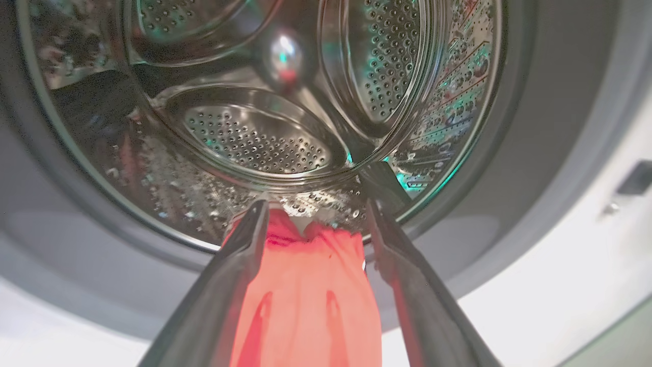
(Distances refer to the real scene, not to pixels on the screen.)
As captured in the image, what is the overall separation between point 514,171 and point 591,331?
16.7 cm

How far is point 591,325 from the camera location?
0.178m

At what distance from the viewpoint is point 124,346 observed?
0.554 feet

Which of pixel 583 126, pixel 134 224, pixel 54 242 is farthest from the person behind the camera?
pixel 134 224

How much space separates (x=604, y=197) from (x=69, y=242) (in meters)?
0.314

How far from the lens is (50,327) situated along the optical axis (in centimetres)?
14.9

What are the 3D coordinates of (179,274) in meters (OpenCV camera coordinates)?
(-0.118, 0.080, 0.204)

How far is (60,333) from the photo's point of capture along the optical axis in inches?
6.01

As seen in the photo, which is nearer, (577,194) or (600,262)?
(577,194)

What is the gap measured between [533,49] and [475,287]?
141 millimetres

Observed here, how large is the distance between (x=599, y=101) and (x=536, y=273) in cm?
12.0

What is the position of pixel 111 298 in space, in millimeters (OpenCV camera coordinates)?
(-134, 78, 154)

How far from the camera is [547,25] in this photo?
0.110 meters

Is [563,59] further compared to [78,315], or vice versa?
[78,315]

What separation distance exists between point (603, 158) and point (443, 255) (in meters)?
0.105

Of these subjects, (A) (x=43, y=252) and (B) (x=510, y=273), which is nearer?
(A) (x=43, y=252)

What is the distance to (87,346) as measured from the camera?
0.164 m

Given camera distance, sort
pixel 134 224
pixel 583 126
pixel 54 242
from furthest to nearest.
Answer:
1. pixel 134 224
2. pixel 54 242
3. pixel 583 126

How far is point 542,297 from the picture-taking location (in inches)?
6.96

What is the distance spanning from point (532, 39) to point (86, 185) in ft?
0.955

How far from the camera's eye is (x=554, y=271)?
163 mm

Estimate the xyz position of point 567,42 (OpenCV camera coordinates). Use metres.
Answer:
(0.106, -0.059, 0.103)

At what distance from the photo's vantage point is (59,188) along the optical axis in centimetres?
15.4
